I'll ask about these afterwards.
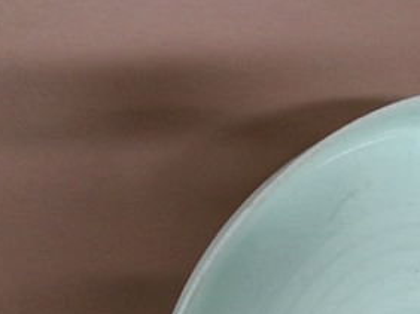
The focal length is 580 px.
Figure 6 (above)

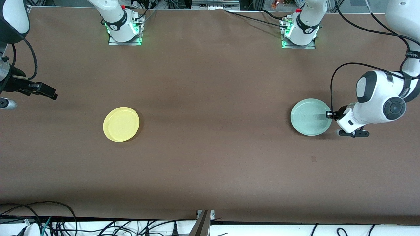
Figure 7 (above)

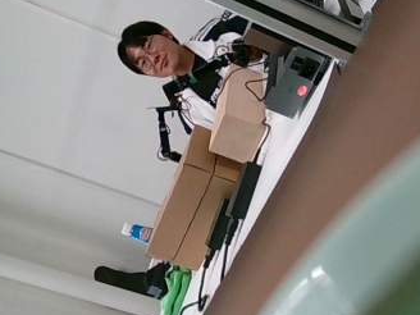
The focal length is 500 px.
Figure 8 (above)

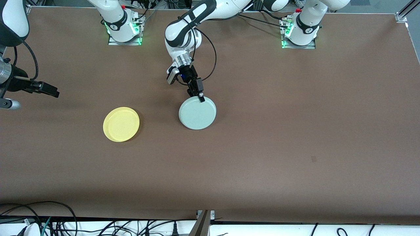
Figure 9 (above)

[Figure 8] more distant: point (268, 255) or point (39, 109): point (39, 109)
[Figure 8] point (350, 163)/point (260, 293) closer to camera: point (350, 163)
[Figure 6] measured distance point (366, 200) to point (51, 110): 125 mm
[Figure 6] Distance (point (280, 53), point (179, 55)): 38 mm
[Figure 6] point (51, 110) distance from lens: 224 mm
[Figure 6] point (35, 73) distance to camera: 220 mm
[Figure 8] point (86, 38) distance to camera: 2561 mm
